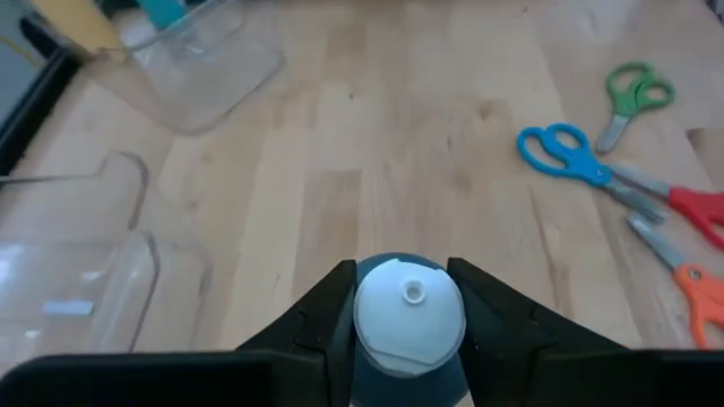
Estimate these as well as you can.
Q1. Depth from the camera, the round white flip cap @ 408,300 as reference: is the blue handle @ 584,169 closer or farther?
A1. farther

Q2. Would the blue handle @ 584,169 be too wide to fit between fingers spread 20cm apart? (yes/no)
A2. no

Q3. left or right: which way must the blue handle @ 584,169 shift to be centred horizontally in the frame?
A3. left

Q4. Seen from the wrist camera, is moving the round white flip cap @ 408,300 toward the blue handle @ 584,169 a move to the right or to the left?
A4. right

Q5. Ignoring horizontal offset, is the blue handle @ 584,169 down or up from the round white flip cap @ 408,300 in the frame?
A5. up

